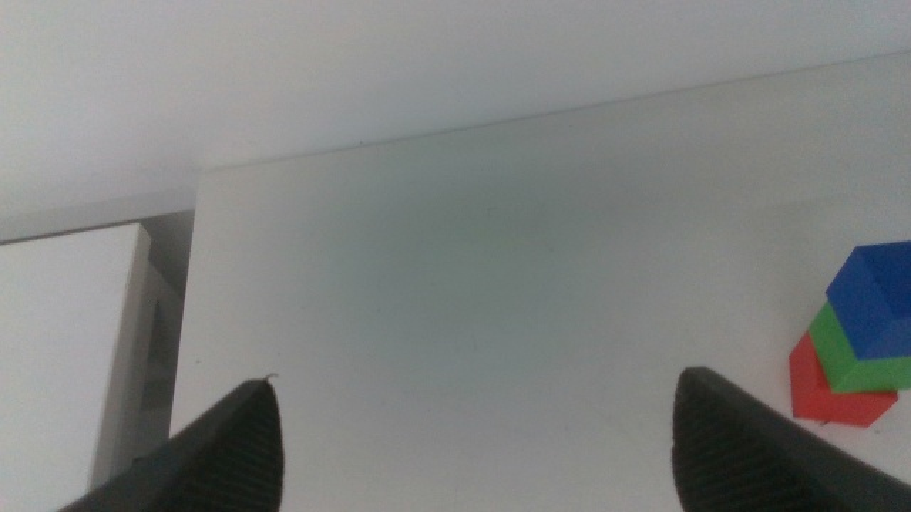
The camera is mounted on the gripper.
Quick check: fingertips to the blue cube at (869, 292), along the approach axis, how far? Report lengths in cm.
Roughly 23.8cm ahead of the tips.
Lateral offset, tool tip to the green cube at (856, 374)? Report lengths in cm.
25.0cm right.
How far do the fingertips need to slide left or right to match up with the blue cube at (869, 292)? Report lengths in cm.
Best guess: 23.3cm right.
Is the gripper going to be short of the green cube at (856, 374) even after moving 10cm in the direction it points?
Yes.
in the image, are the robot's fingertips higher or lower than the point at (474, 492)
The robot's fingertips are higher in the image.
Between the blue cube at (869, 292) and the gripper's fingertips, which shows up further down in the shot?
In the shot, the gripper's fingertips appear further down.
